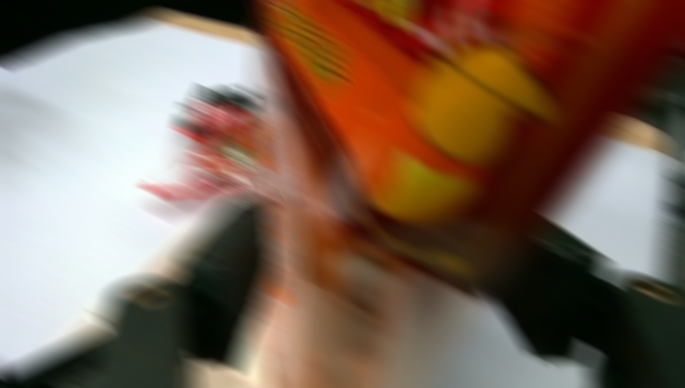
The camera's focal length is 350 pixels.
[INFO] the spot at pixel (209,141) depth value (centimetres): 31.8
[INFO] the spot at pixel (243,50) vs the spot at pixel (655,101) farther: spot at pixel (655,101)
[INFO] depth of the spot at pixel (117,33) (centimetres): 56.4
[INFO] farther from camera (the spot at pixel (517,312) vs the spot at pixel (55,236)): spot at pixel (55,236)
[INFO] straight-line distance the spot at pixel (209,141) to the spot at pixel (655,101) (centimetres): 180.3
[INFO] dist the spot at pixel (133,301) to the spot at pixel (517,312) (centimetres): 7.9
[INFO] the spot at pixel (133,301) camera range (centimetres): 6.0
